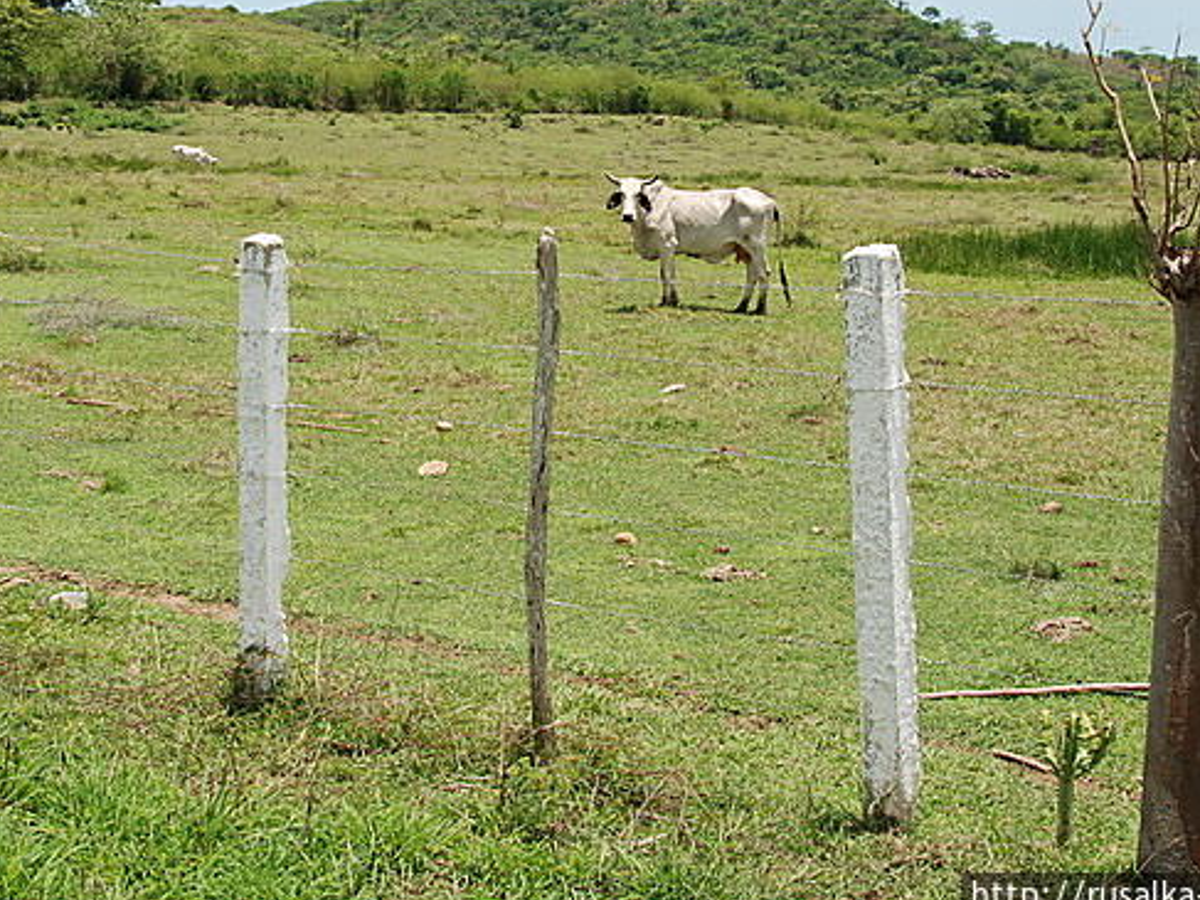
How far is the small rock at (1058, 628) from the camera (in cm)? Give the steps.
Endpoints: (1031, 632), (1094, 624)
Real span ≈ 29.0 cm
Span in the image = √((1094 − 1031)² + (632 − 624)²) = 64 px
Focal length ≈ 1580 px
Distance from the camera = focal length × real span / span in the image = 1580 × 29.0 / 64 = 715.9 cm
